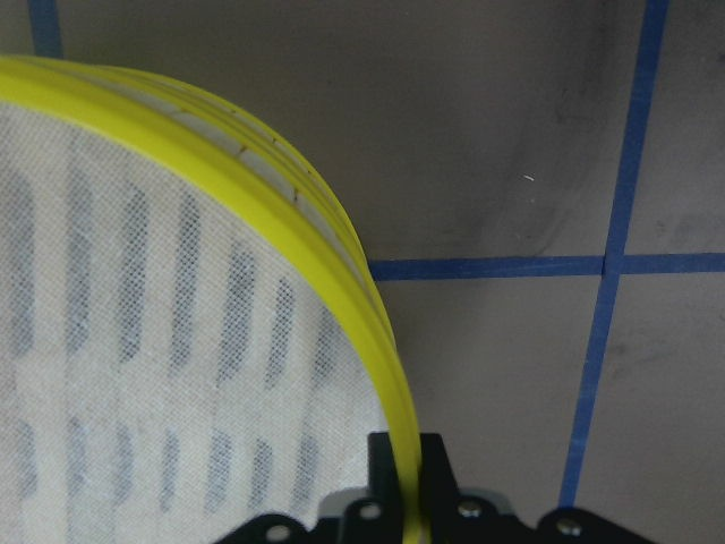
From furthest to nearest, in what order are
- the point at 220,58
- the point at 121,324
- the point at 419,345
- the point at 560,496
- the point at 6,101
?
the point at 560,496, the point at 419,345, the point at 220,58, the point at 121,324, the point at 6,101

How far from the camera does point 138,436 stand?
16.6 centimetres

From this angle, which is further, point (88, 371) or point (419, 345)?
point (419, 345)

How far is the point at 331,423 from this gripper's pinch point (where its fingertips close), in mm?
26

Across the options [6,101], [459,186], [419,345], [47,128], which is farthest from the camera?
[419,345]

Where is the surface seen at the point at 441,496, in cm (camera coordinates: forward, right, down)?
(12.1, 1.7, 5.3)

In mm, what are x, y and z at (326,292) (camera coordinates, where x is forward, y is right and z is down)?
(117, -10, 5)

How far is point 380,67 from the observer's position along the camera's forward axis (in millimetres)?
212

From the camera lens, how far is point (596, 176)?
238 mm

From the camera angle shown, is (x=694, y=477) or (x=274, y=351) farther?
(x=694, y=477)

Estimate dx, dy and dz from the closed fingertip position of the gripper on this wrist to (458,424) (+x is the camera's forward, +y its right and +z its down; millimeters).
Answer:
(116, 36, 22)

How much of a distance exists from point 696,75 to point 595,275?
0.322 ft

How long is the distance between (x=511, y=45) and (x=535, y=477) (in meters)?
0.23

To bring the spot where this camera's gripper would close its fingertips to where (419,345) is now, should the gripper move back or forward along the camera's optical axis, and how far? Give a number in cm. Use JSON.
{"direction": "forward", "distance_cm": 9.7}

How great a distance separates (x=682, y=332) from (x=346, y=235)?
21.5 centimetres

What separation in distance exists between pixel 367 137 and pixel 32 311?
5.39 inches

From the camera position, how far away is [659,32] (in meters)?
0.22

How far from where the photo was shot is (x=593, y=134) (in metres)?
0.23

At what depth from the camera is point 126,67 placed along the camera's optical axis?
20.1cm

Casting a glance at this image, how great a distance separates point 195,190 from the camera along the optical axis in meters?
0.14

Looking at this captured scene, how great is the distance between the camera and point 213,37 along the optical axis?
201 millimetres

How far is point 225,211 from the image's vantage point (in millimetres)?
143

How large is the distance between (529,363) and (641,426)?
0.273 feet

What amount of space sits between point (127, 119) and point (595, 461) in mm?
295

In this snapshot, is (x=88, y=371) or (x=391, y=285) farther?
(x=391, y=285)

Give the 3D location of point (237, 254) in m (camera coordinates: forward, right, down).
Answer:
(0.149, -0.037, -0.004)

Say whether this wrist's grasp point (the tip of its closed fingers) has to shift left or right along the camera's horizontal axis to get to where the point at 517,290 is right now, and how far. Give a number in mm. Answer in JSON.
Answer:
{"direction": "right", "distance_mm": 61}
